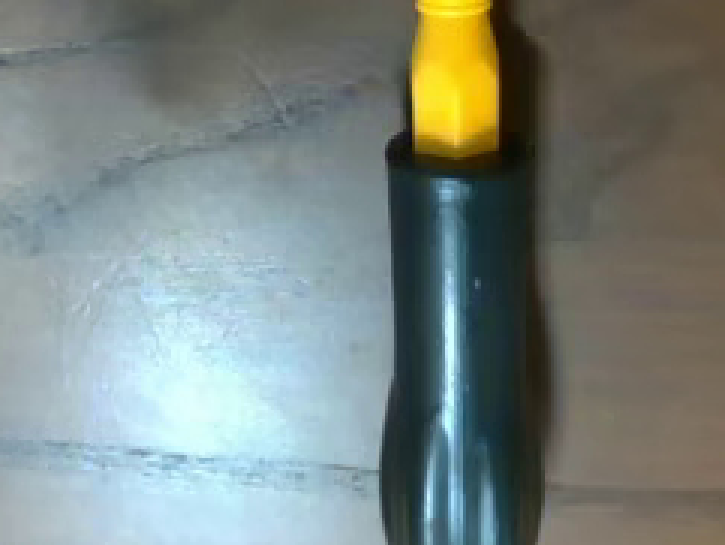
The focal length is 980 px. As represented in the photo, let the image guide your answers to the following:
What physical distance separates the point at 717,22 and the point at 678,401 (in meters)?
0.059

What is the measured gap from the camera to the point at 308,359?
0.485ft

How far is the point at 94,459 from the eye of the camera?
159 millimetres

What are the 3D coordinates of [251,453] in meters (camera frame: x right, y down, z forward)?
(-0.017, 0.028, 0.157)

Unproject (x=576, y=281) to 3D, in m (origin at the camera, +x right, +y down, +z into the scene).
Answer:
(0.031, 0.001, 0.139)

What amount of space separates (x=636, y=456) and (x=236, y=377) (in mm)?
63

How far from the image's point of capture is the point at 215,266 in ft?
0.462

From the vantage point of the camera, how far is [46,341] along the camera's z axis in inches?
5.83

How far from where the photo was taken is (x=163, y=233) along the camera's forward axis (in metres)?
0.138

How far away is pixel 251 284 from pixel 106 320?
22 millimetres

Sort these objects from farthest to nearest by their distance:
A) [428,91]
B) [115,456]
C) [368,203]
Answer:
[115,456] → [368,203] → [428,91]

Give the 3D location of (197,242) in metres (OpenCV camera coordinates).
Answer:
(-0.023, -0.004, 0.139)

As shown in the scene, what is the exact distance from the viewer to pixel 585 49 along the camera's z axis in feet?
0.401

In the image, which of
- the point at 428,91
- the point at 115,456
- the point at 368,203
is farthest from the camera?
the point at 115,456

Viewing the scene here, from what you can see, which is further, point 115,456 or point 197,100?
point 115,456

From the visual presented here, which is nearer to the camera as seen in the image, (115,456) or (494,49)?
(494,49)

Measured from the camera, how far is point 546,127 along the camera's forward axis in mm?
128

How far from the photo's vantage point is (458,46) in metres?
0.111

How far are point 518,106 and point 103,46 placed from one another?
0.178 feet

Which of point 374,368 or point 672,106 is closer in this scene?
point 672,106

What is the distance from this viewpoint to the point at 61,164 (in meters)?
0.134

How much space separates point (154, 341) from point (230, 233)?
22mm
